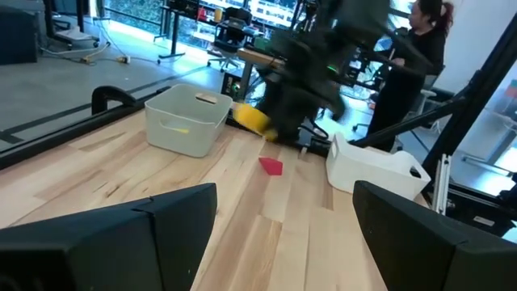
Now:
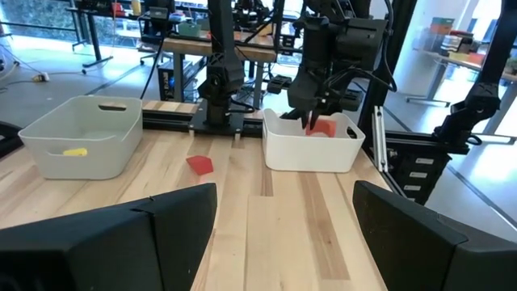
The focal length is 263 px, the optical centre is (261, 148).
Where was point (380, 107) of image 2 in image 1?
[448, 155]
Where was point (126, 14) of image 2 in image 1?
[207, 19]
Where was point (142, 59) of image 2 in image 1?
[210, 61]
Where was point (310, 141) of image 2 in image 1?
[375, 170]
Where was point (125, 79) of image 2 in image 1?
[191, 76]
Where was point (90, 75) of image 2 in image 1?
[162, 66]
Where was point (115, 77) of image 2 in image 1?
[182, 72]
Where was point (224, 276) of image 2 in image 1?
[288, 263]
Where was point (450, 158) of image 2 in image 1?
[513, 226]
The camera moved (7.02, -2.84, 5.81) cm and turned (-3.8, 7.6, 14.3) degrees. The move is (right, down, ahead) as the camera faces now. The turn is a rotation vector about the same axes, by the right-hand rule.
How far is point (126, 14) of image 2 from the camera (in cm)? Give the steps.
In image 1: (207, 19)
Lens distortion: small
Corrected for the turn = (207, 19) rotated by (3.8, -7.6, -14.3) degrees = (132, 14)
Shift in x = 132 - 126 = 6 px, too small to triangulate
Depth: about 350.7 cm
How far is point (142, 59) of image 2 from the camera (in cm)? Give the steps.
In image 1: (210, 61)
Lens distortion: small
Corrected for the turn = (210, 61) rotated by (3.8, -7.6, -14.3) degrees = (147, 58)
Shift in x = 147 - 142 = 5 px, too small to triangulate
Depth: about 425.5 cm
